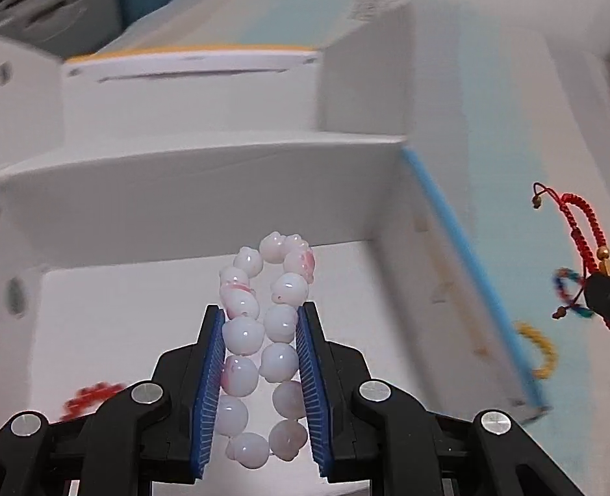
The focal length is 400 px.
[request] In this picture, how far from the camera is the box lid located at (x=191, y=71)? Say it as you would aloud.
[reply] forty-five centimetres
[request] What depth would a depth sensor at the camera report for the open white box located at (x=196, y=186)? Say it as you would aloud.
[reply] twenty-nine centimetres
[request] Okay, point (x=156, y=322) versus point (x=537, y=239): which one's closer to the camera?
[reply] point (x=156, y=322)
